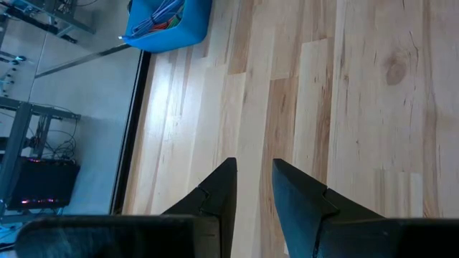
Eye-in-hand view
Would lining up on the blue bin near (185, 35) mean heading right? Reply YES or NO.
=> NO.
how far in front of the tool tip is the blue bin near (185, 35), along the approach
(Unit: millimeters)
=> The gripper's remaining advance to be level with the blue bin near (185, 35) is 367 mm.
